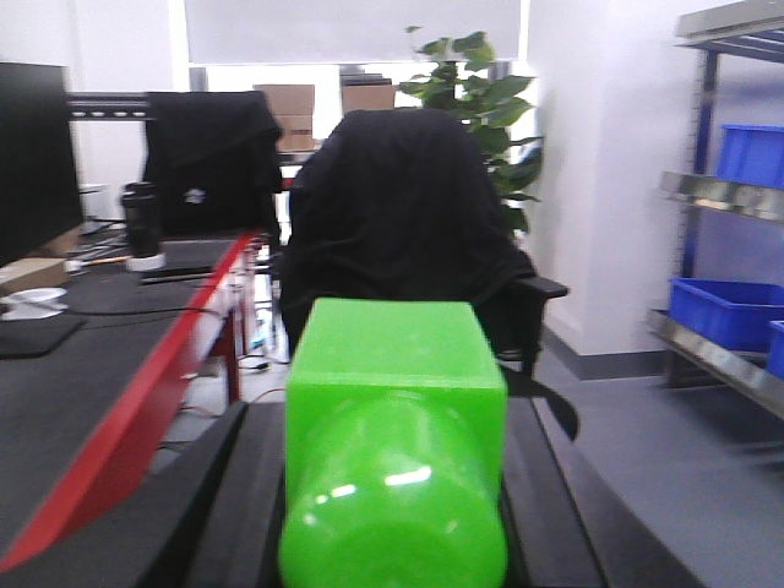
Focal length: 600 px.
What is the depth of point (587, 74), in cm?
272.9
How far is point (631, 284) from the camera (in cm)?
279.2
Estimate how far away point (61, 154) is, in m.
1.299
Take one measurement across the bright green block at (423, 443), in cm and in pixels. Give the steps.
True span ≈ 3.1 cm
Opposite edges: (285, 442), (503, 444)
Apparent span = sqrt((503 - 285)^2 + (444 - 442)^2) = 218 px
